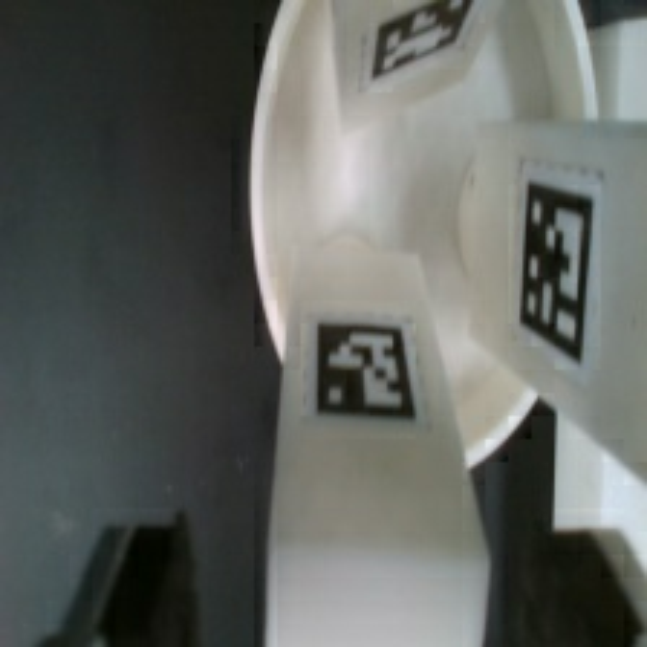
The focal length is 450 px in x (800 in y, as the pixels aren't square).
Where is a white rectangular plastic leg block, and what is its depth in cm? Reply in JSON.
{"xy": [368, 434], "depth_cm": 9.0}
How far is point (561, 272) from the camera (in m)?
0.105
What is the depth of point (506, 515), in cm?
18.4
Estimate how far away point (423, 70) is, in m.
0.116
